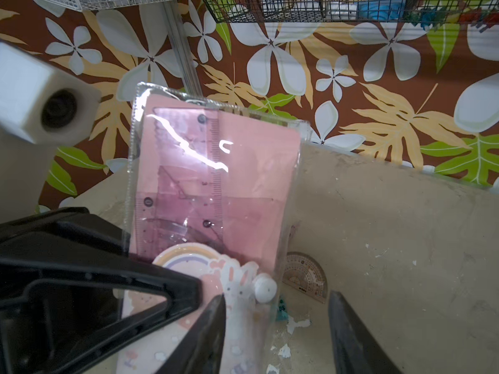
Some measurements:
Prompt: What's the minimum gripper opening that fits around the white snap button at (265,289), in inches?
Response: 0.5 inches

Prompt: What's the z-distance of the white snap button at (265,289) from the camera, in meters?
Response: 0.105 meters

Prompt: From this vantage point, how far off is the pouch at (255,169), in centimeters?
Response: 10.9 centimeters

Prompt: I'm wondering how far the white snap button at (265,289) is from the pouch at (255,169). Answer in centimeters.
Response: 5.7 centimeters

